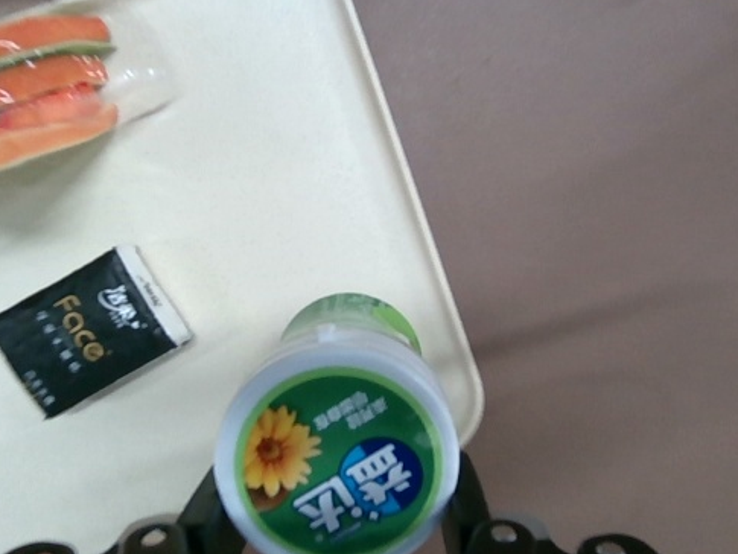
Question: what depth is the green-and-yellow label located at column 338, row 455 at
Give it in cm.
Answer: 13.2 centimeters or so.

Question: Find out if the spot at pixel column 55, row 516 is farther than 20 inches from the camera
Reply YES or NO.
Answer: NO

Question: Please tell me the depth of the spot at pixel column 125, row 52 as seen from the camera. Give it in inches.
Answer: I'd estimate 10.9 inches.

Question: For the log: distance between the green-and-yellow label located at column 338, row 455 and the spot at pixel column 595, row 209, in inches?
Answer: Close to 8.4 inches.

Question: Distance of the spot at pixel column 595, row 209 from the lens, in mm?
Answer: Approximately 291 millimeters.

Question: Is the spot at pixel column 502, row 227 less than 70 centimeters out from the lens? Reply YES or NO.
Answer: YES

